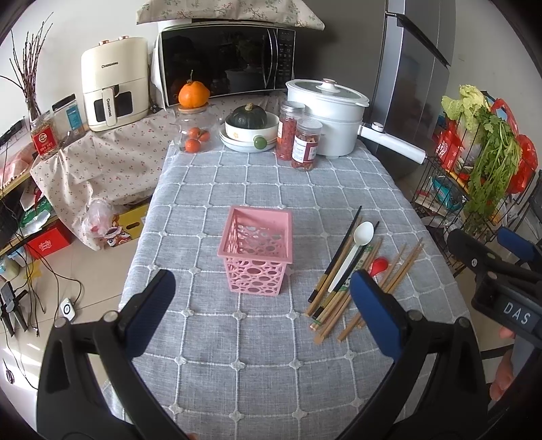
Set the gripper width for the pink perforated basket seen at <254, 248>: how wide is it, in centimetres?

7.5 cm

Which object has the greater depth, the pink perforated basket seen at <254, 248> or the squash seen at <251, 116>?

the squash

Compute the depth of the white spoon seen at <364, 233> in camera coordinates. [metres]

0.339 m

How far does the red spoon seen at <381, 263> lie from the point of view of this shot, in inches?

11.7 in

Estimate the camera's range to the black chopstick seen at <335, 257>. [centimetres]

31.2 cm

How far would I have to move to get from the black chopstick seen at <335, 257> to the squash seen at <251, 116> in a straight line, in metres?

0.387 m

